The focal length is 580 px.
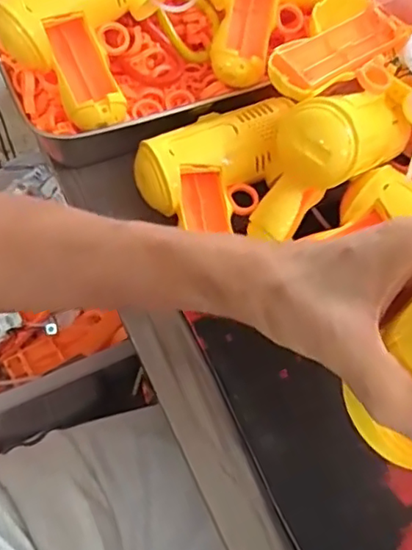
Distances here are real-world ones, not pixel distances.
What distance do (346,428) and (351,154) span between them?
17.2 centimetres

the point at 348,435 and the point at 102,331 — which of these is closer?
the point at 348,435

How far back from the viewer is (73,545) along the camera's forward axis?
423 millimetres

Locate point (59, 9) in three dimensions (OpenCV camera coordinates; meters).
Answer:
(-0.104, -0.189, 0.407)

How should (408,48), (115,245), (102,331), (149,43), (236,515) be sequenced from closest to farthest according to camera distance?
(115,245), (236,515), (408,48), (149,43), (102,331)

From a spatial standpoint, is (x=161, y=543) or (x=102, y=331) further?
(x=102, y=331)

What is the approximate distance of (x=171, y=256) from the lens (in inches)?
10.76

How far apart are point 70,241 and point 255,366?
0.168 metres

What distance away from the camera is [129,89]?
45.2 cm

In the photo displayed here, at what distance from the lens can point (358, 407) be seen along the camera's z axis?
252mm

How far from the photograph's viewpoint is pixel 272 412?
1.246ft

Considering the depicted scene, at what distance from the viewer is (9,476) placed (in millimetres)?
469

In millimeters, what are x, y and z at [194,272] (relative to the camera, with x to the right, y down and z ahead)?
(-5, -1, 269)

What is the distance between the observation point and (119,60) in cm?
45.8

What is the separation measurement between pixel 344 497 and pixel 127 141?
11.78 inches

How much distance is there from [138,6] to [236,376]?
0.287 metres

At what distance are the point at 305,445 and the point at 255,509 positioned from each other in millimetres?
48

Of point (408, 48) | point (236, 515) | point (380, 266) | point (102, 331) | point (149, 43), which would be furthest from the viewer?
point (102, 331)

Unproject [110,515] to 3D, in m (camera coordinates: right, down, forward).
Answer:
(-0.068, 0.170, 0.426)

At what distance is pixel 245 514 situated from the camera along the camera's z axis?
1.154ft

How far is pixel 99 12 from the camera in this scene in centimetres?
41.9

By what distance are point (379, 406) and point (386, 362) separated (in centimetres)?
1.6

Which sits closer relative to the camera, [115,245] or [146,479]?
[115,245]
